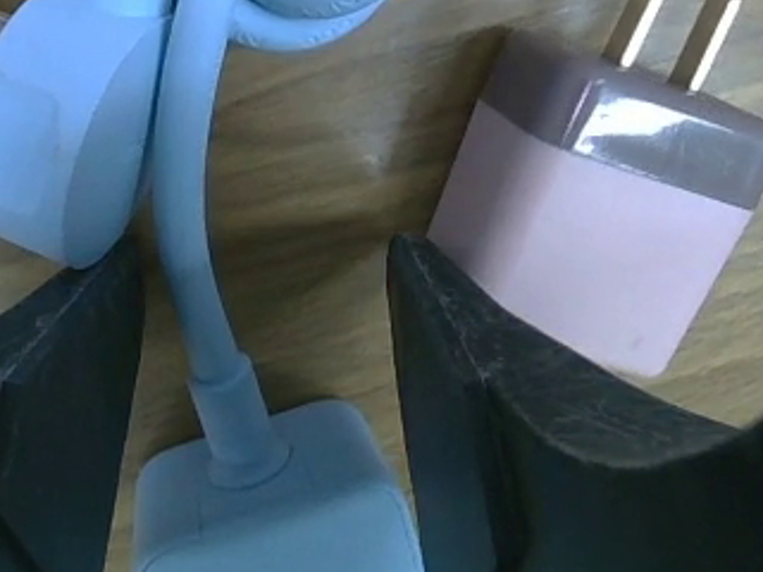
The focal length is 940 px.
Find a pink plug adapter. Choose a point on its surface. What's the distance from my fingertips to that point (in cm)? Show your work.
Where the fingertips would meet: at (265, 251), depth ≈ 14.9 cm
Pink plug adapter: at (606, 184), depth ≈ 13.2 cm
Ahead = object depth - fingertip depth = 13.2 - 14.9 = -1.7 cm
Right of the fingertips ≈ 4.9 cm
Down from the fingertips ≈ -1.1 cm
Straight-line distance = sqrt(ahead^2 + right^2 + down^2) = sqrt((-1.7)^2 + 4.9^2 + (-1.1)^2) = 5.3 cm
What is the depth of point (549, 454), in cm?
6.2
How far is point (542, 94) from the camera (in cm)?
13.2
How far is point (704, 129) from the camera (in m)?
0.132
